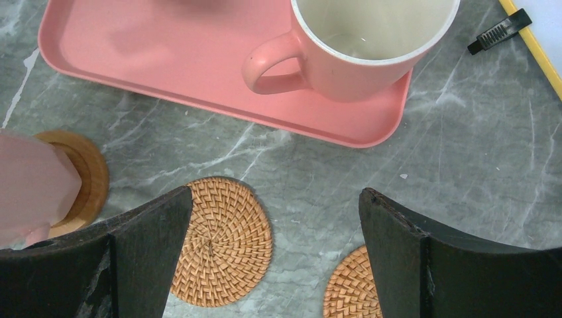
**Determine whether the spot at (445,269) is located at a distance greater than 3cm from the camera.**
yes

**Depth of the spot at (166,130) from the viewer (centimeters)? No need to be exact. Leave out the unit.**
24

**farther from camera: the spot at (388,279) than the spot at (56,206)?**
no

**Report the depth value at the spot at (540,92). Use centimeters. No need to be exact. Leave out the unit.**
23

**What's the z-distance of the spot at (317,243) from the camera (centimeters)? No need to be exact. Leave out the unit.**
23

